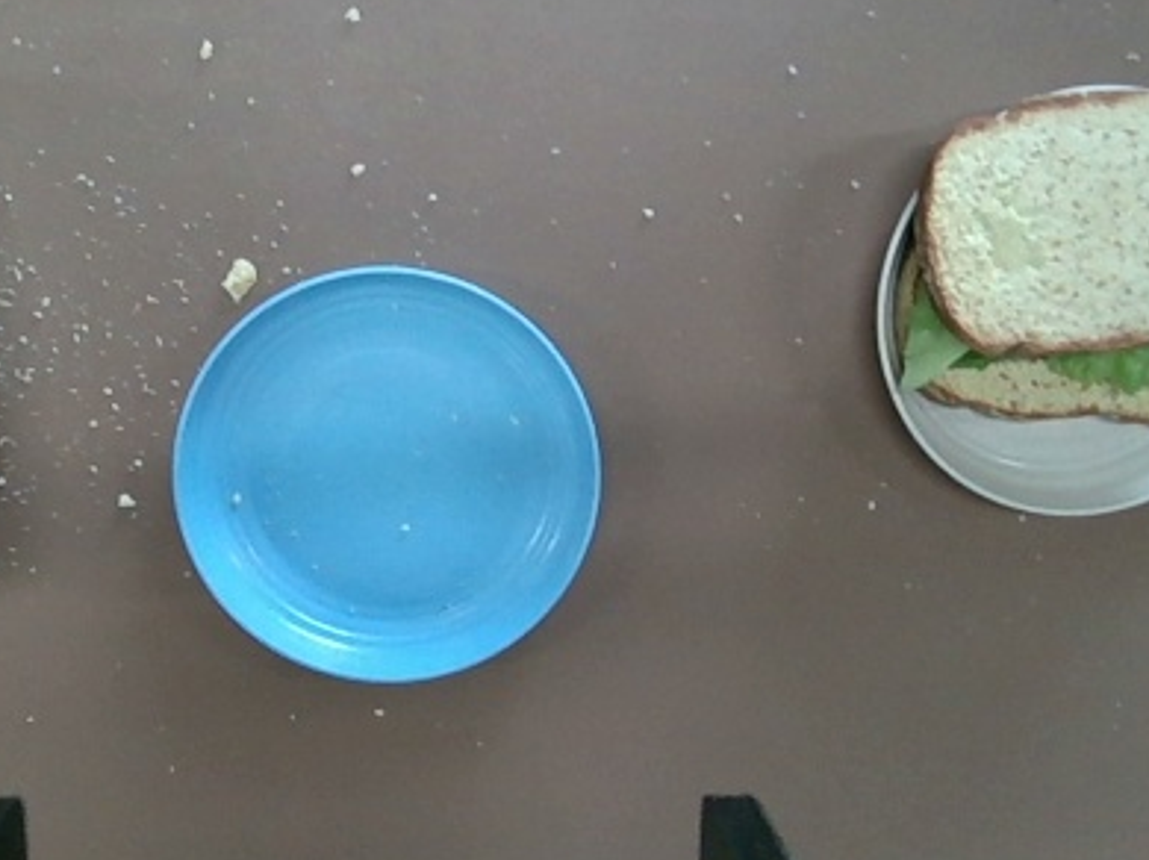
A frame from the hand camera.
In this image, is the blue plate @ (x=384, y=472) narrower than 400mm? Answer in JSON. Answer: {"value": true}
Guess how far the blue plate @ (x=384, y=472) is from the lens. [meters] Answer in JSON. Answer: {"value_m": 0.547}
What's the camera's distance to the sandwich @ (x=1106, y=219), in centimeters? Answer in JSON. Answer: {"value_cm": 47.7}
